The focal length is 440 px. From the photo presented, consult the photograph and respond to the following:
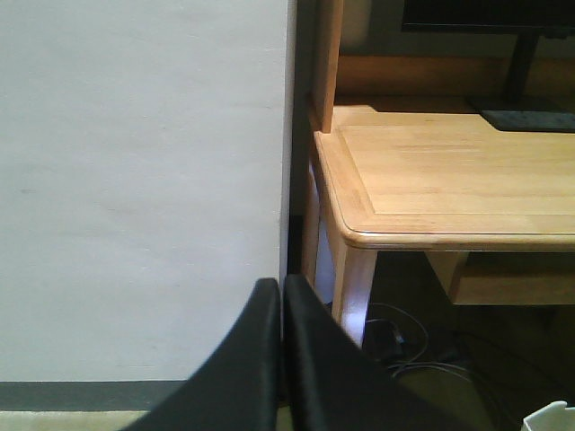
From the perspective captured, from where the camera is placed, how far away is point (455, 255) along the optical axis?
1.818 feet

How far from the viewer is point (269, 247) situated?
2.813 ft

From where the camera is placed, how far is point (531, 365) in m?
1.250

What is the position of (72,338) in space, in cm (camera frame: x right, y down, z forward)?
(-43.9, 30.5, 95.9)

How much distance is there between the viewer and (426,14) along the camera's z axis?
728 mm

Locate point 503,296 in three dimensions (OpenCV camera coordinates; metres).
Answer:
(0.279, 0.124, 0.553)

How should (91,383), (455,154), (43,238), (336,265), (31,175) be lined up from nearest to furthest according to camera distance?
(336,265), (455,154), (31,175), (43,238), (91,383)

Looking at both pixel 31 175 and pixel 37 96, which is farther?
pixel 31 175

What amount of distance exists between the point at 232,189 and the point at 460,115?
1.463 feet

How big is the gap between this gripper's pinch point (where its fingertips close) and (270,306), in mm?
22

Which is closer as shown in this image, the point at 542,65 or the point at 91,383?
the point at 542,65

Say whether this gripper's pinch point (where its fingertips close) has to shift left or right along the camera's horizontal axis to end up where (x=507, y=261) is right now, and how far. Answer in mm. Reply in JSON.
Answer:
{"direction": "right", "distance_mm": 278}

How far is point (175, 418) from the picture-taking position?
0.198 ft

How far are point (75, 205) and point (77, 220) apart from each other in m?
0.032

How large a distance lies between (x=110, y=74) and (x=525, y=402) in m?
1.235

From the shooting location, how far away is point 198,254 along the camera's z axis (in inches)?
33.78

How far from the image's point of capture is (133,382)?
1.032 meters

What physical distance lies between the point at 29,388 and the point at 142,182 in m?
0.621

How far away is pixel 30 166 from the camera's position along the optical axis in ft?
2.469

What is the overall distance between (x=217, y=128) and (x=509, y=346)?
1110 millimetres

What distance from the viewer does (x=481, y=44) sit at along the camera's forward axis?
0.933 meters

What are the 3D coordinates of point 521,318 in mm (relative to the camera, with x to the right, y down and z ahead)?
(763, 381, 1403)

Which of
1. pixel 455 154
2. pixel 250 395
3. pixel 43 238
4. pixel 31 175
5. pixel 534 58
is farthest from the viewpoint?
pixel 534 58

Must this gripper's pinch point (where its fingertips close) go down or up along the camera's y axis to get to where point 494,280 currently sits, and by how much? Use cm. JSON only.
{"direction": "down", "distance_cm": 7.1}

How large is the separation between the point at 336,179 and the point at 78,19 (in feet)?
1.411

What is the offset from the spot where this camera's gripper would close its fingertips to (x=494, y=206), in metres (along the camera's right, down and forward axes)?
(0.268, -0.018, 0.433)
